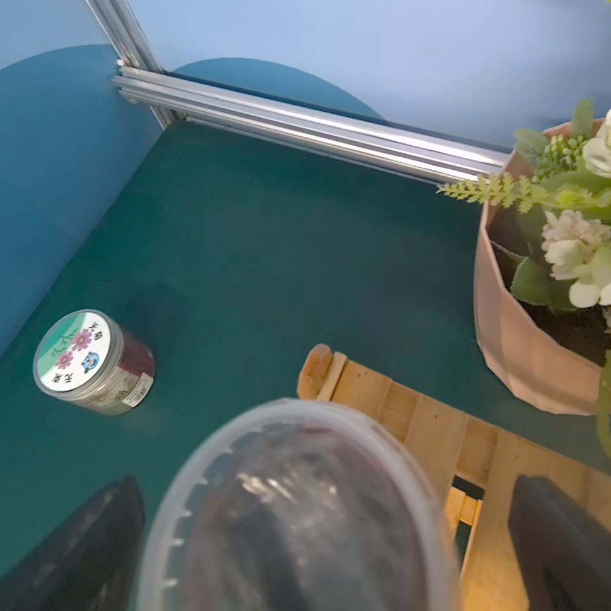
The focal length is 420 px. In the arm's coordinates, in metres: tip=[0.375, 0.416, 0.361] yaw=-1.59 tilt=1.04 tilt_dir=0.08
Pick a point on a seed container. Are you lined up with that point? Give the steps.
Seed container: at (297, 541)
Where the gripper would land if it went straight down: (323, 509)
Offset right in the image ≈ -0.005 m
Offset up in the image ≈ -0.006 m
Image right, in the arm's axes = (cos(yaw), sin(yaw)) = (cos(-1.59), sin(-1.59)) = (-0.019, -1.000)
Image up, in the arm's axes = (-sin(yaw), cos(yaw)) = (1.000, -0.019)
Move = offset right · image right + offset up · image up = -0.005 · (-0.019, -1.000) + (-0.006) · (1.000, -0.019) = (-0.006, 0.005) m
Goal = tip + move = (0.375, 0.416) + (-0.006, 0.005) = (0.369, 0.421) m
Distance to move = √((-0.006)² + 0.005²) = 0.008 m
Lined up (within 0.02 m)? 0.008 < 0.02, so yes
